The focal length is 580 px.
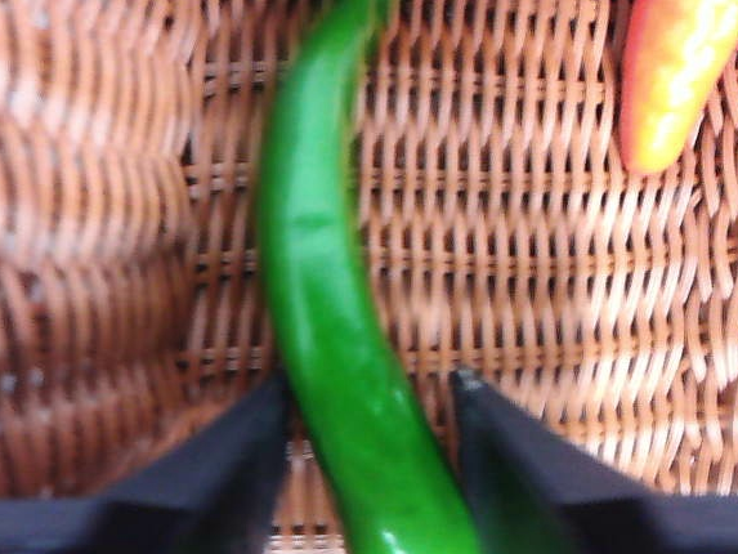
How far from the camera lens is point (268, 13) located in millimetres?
140

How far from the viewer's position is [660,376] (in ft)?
0.509

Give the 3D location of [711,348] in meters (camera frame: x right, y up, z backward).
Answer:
(0.089, -0.019, -0.152)

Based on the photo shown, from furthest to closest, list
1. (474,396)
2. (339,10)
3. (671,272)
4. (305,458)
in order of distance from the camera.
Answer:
1. (671,272)
2. (339,10)
3. (474,396)
4. (305,458)

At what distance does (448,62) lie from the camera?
0.477ft

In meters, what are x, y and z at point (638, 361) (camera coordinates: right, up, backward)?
(0.071, -0.022, -0.154)

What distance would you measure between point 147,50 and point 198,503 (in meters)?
0.099

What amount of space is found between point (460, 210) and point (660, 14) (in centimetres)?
6.2

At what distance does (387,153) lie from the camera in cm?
14.4

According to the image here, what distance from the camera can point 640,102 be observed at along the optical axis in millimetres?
141

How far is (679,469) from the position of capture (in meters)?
0.155

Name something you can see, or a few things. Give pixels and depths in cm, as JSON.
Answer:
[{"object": "basket", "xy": [571, 345], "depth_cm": 15.1}, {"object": "pepper", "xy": [331, 345], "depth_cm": 11.5}]

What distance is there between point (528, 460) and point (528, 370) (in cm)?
6.9

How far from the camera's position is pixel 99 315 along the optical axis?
0.113 metres

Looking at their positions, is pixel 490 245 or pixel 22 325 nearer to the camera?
pixel 22 325

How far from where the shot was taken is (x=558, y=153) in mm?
149

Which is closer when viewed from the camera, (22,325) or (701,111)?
(22,325)

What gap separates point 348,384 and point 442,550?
51 millimetres
